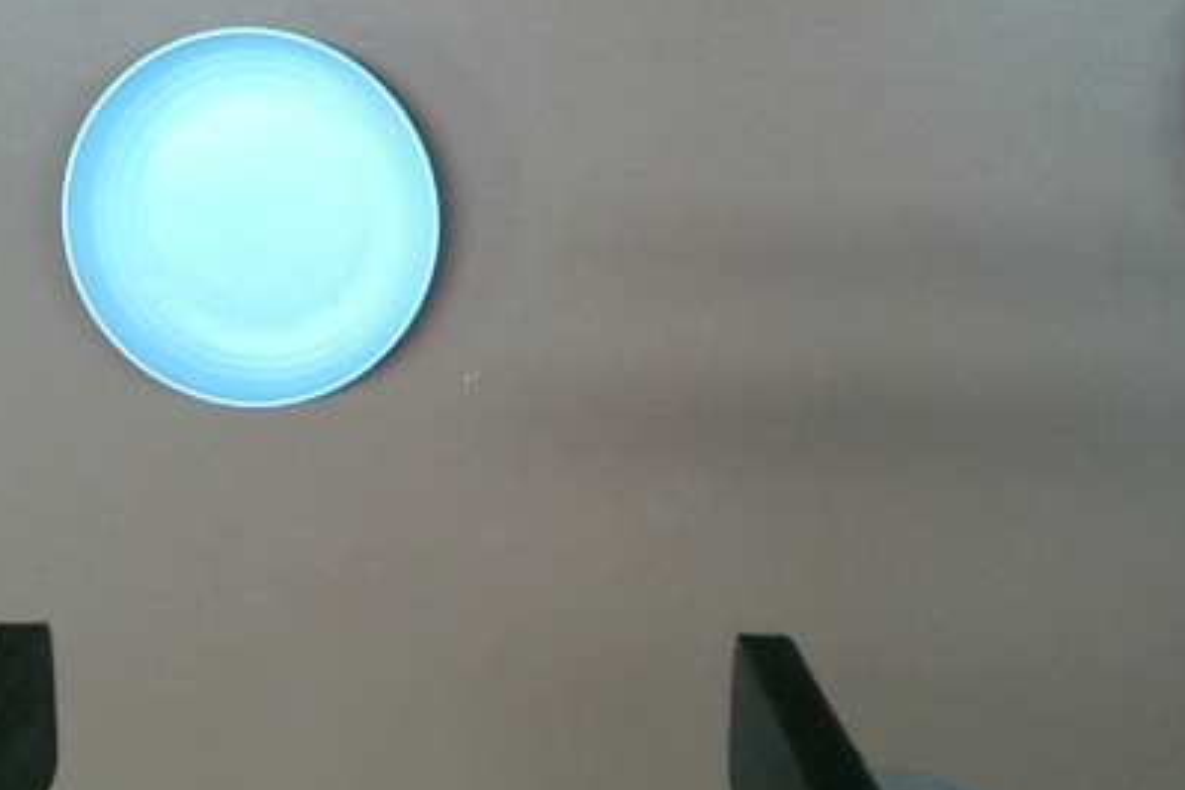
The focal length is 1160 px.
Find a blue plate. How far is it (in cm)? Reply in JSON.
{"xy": [250, 221], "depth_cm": 61.6}
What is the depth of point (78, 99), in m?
0.617
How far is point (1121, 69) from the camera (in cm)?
59.5
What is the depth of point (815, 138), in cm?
60.6
